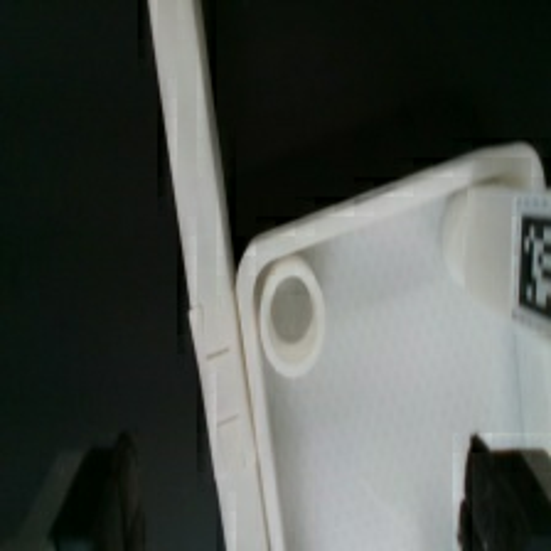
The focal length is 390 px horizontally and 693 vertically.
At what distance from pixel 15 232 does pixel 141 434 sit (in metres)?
0.093

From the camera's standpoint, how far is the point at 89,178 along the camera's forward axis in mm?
214

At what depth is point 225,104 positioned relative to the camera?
0.701 ft

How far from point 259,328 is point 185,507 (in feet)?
0.267

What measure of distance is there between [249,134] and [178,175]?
0.045m

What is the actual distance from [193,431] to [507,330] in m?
0.183

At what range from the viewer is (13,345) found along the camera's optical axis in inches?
8.69

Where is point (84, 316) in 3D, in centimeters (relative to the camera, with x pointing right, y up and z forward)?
(-11.0, -1.4, 22.0)

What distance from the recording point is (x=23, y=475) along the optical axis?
22.6cm

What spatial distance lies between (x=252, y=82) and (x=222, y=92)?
0.016m

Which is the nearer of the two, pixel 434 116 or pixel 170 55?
pixel 170 55

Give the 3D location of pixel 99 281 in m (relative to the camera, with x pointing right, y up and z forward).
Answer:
(-0.101, -0.003, 0.218)

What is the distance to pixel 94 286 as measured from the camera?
0.717ft

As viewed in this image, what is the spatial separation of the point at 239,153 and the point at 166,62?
0.158ft

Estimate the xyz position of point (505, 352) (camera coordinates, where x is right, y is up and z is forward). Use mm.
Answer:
(130, -26, 224)

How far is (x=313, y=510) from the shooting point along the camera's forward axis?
22.7 cm

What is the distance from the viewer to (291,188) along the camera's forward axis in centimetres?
21.7

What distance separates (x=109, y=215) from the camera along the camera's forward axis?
0.216 m

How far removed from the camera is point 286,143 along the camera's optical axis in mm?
215

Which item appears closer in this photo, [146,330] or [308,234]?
[308,234]
